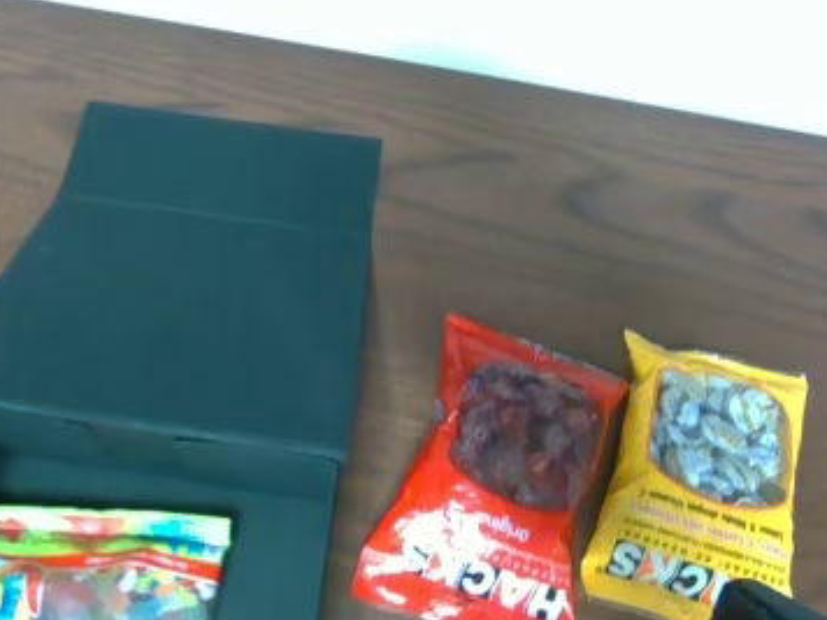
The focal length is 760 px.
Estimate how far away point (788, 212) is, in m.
0.504
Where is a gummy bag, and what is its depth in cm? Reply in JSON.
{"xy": [89, 581], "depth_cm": 37.1}
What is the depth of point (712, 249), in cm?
49.1
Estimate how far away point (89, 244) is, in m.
0.444
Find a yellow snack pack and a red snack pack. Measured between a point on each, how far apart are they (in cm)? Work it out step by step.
Yellow snack pack: at (698, 509), depth ≈ 39.5 cm
Red snack pack: at (465, 558), depth ≈ 38.8 cm
Difference across the image ≈ 12.6 cm
Depth difference = 39.5 − 38.8 = 0.7 cm
Straight-line distance = √(difference across the image² + depth difference²) = √(12.6² + 0.7²) = 12.6 cm
